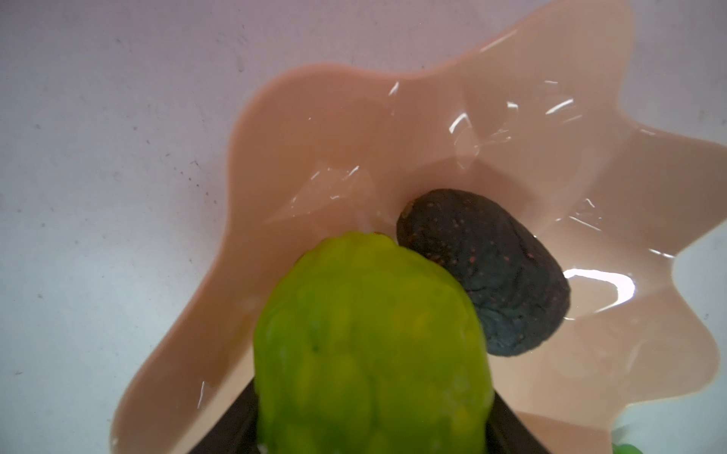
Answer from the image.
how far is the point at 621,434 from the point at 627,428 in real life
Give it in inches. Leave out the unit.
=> 0.3
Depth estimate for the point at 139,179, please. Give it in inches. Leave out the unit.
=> 4.5
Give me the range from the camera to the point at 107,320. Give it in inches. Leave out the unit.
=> 4.9
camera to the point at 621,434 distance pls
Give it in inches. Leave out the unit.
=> 9.9
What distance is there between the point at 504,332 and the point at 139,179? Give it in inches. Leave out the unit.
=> 6.7
